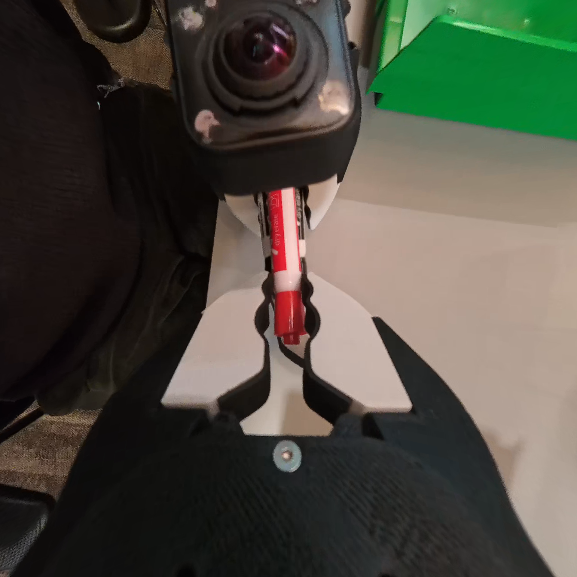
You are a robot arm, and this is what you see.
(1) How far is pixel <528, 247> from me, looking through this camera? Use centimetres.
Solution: 26.0
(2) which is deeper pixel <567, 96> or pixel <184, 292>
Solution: pixel <184, 292>
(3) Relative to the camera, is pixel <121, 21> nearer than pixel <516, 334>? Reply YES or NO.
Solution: NO
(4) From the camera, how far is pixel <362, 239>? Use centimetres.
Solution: 25.3
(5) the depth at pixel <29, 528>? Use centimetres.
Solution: 22.2
